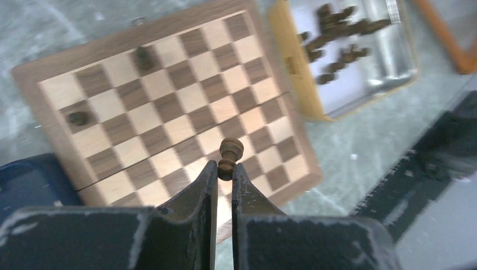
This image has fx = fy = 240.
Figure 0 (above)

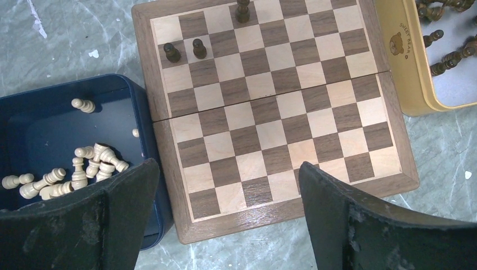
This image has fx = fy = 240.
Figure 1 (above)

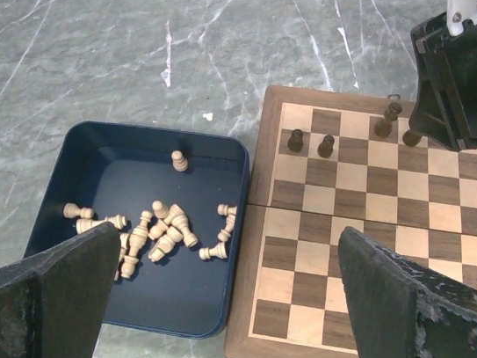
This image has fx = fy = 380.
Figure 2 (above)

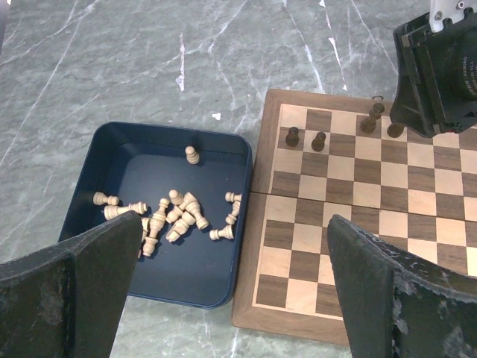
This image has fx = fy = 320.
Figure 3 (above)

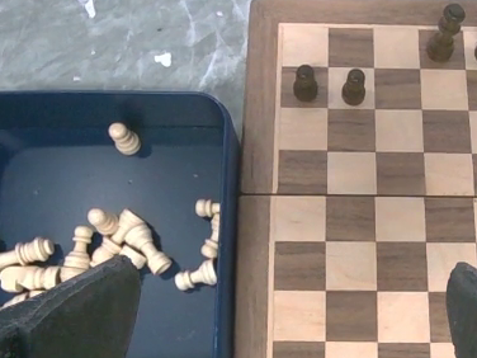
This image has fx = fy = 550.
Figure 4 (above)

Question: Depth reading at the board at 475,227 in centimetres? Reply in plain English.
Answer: From the lens, the board at 475,227 is about 31.9 centimetres away.

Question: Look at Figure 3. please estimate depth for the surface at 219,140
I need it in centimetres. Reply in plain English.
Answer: The depth of the surface at 219,140 is 37.9 centimetres.

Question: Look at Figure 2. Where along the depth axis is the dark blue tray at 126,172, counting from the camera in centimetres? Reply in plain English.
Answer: The dark blue tray at 126,172 appears at a camera distance of 42.1 centimetres.

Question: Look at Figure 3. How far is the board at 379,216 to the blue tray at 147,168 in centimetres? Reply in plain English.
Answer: A string stretched from the board at 379,216 to the blue tray at 147,168 would measure 28.4 centimetres.

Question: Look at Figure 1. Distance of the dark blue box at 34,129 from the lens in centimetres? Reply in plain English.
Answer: From where the picture was taken, the dark blue box at 34,129 is about 29.9 centimetres away.

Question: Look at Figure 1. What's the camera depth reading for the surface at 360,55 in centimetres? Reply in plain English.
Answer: The surface at 360,55 has a depth from the camera of 28.9 centimetres.

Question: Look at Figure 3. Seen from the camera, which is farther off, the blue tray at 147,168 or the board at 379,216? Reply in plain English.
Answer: In terms of distance to the camera, between the blue tray at 147,168 and the board at 379,216 the larger belongs to the blue tray.

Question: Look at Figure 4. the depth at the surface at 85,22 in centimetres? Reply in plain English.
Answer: The estimated depth of the surface at 85,22 from the camera is 42.7 centimetres.

